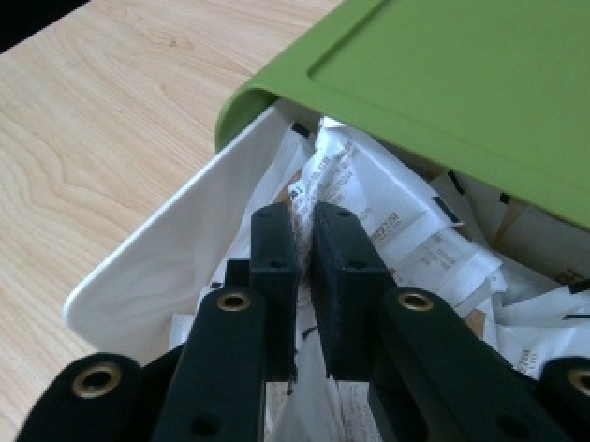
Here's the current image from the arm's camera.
the spot at pixel (416, 313) vs the green lid located at (501, 100) nearer camera	The spot at pixel (416, 313).
camera proximity the spot at pixel (195, 118) vs the white box located at (173, 250)	The white box located at (173, 250).
the spot at pixel (220, 191) depth (from camera)	130mm.
the spot at pixel (236, 124) depth (from camera)	126mm.
dist the green lid located at (501, 100) to the white box located at (173, 250)	105mm.
